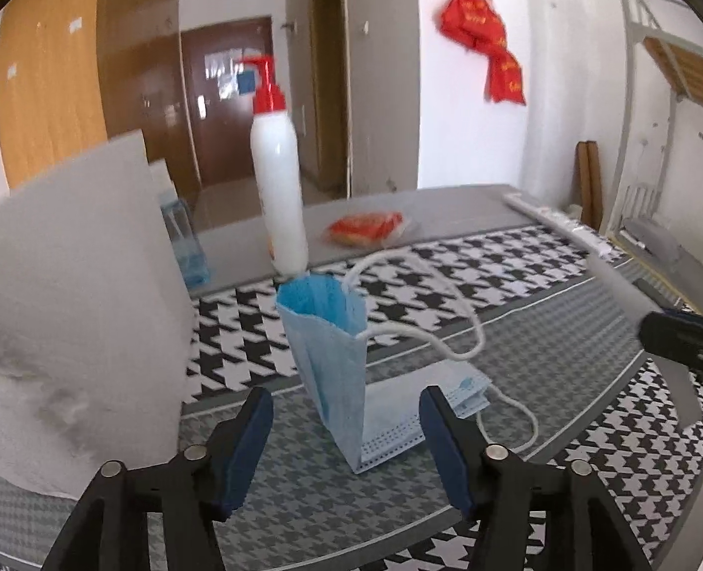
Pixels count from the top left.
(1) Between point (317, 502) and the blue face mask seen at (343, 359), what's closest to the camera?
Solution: The blue face mask seen at (343, 359) is closest.
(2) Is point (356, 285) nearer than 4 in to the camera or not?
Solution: Nope
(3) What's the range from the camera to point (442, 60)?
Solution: Roughly 40.0 in from the viewpoint.
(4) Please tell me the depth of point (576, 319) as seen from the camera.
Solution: Somewhere near 8.8 in.
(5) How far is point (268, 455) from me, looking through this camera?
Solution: 5.7 in from the camera.
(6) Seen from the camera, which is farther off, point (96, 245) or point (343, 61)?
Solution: Point (343, 61) is deeper.
